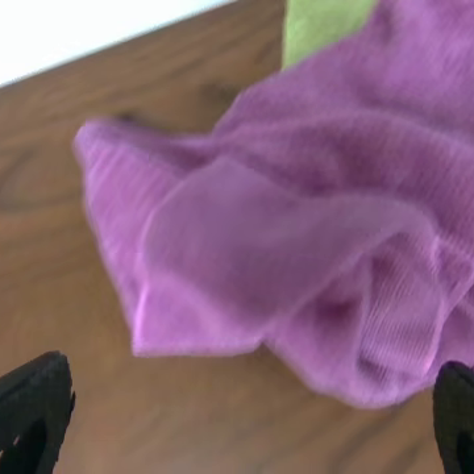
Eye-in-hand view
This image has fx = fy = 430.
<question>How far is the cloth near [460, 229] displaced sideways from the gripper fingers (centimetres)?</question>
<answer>The off-center distance of the cloth near [460, 229] from the gripper centerline is 10.4 centimetres to the right.</answer>
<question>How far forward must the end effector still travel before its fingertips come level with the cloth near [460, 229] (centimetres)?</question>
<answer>The approach-axis offset between the TCP and the cloth near [460, 229] is 12.3 centimetres.</answer>
